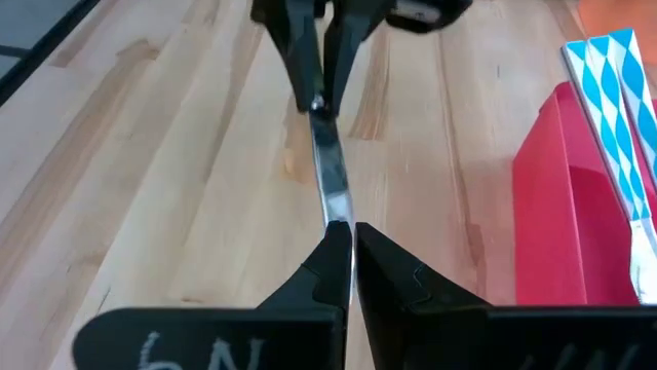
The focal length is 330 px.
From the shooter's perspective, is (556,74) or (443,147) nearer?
(443,147)

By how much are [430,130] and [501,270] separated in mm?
124

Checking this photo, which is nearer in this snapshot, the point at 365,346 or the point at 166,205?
the point at 365,346

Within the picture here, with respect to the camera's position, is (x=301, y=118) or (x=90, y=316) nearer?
(x=90, y=316)

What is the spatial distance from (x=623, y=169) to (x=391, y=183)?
14.2 cm

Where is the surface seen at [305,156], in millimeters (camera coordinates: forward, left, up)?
(260, 17, 20)

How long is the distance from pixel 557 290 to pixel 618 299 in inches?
3.37

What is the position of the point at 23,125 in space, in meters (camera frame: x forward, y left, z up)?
(0.262, 0.240, 0.045)

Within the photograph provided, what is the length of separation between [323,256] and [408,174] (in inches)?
7.45

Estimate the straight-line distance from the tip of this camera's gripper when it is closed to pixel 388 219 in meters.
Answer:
0.13

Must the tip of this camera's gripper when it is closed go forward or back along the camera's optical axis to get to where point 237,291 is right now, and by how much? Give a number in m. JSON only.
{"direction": "forward", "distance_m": 0.092}

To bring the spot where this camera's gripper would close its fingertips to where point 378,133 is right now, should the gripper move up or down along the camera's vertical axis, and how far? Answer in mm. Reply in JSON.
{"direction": "up", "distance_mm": 59}

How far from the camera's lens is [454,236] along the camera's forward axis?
0.23m

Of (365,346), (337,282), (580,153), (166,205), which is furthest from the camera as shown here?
(580,153)

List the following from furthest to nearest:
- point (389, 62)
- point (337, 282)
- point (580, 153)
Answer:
1. point (389, 62)
2. point (580, 153)
3. point (337, 282)

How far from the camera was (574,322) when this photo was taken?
35mm

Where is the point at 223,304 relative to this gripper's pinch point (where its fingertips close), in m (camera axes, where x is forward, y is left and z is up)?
(0.088, 0.072, -0.054)

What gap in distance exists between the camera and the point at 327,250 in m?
0.08

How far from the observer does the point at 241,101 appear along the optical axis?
0.29 m

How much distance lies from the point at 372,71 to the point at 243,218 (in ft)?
0.62

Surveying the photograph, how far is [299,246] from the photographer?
0.720 feet

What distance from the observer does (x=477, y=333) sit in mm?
41

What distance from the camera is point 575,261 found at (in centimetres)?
15.2

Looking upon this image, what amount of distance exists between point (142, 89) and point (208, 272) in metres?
0.18

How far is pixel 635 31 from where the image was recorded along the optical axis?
328 millimetres

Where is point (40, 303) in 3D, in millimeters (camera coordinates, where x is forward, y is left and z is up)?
(191, 166, -70)

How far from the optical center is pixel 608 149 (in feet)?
0.67
